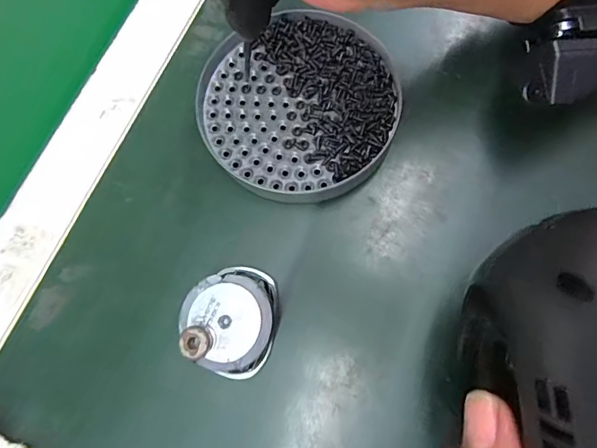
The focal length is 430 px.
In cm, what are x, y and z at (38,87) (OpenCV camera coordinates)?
(-30.6, -16.3, 51.9)

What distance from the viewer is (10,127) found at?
51.0 centimetres

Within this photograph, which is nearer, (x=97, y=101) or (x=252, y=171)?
(x=252, y=171)

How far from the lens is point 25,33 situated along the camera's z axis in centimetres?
49.4

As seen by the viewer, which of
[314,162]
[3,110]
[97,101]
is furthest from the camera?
[3,110]

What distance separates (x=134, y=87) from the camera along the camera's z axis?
0.881ft

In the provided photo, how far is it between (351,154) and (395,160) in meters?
0.03

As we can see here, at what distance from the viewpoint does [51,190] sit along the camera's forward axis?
262 mm

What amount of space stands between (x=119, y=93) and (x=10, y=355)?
0.15 meters

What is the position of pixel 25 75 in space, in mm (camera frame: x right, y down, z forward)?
(-315, -174, 508)

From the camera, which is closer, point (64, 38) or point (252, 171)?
point (252, 171)

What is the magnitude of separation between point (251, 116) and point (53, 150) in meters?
0.12

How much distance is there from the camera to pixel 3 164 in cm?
50.6

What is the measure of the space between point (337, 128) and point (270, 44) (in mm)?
69

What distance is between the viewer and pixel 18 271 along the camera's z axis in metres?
0.25

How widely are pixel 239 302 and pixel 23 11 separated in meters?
0.48

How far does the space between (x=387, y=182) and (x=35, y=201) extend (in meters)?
0.20

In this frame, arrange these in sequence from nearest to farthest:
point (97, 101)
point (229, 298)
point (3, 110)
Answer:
point (229, 298), point (97, 101), point (3, 110)

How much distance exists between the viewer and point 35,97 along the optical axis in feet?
1.70

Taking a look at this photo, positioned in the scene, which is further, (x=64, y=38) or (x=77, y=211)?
(x=64, y=38)

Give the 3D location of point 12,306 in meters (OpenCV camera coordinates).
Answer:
(-0.151, 0.043, 0.244)

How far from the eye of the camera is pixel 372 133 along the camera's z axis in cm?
23.4

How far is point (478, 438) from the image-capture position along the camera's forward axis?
0.12 metres
